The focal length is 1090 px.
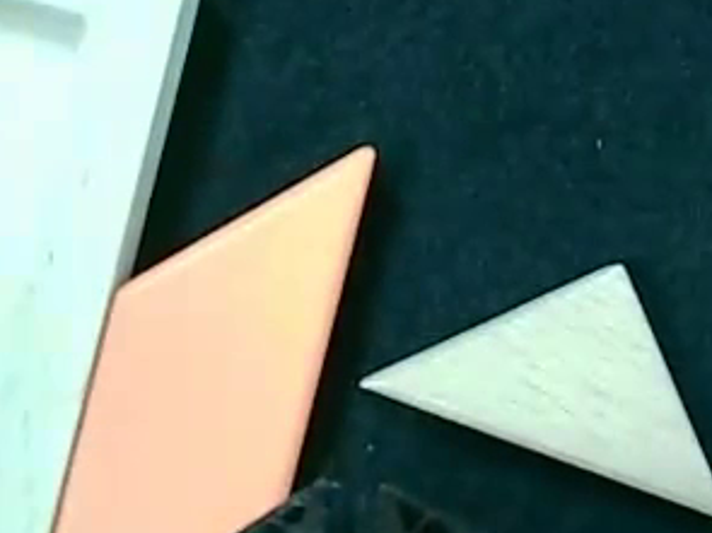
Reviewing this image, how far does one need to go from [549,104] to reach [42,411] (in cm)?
7.2

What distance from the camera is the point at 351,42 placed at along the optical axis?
5.50 inches

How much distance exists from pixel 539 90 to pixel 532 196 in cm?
1.3

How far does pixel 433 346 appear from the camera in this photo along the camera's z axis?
13.8 cm

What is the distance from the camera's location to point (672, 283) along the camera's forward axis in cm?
13.9

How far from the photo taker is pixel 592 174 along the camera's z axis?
0.139 metres

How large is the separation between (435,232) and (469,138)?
0.013 m

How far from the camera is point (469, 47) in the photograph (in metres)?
0.140

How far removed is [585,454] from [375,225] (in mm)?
39

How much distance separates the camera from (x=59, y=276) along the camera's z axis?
13.2 cm

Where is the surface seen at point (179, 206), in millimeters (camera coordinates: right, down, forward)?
(-21, -7, 138)

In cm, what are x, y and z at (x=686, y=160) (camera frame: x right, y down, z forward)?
(4.2, -1.4, 14.0)

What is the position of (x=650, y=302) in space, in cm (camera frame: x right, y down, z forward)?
(3.8, 0.5, 13.8)

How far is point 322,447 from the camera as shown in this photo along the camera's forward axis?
13.7cm

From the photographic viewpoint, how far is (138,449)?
130 millimetres

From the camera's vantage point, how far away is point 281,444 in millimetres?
129

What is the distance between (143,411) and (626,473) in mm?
59

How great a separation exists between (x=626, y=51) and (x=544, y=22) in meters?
0.011
